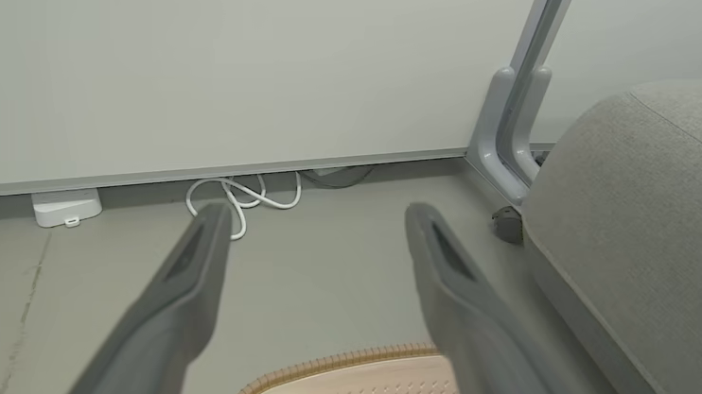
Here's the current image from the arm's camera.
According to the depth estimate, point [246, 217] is 75.5 centimeters from the camera.
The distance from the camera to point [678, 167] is 45.2 centimeters.
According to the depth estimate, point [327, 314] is 63.5 centimeters from the camera.
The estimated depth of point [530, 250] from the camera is 65.7 centimeters.
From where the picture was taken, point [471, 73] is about 76.8 centimeters away.
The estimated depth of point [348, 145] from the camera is 78.2 centimeters.
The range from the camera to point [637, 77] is 89.2 centimeters.
